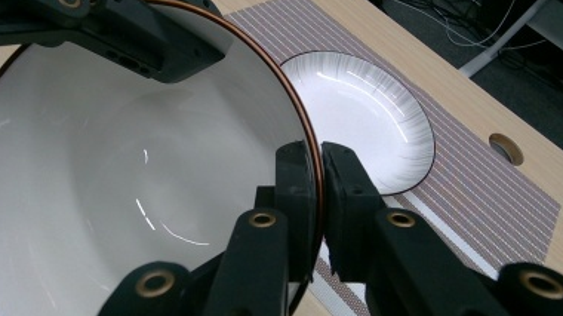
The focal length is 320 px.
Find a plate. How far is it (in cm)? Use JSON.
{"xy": [363, 109], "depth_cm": 36.8}
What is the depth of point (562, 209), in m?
0.378
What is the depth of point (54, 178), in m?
0.117
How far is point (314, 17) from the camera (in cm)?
46.0
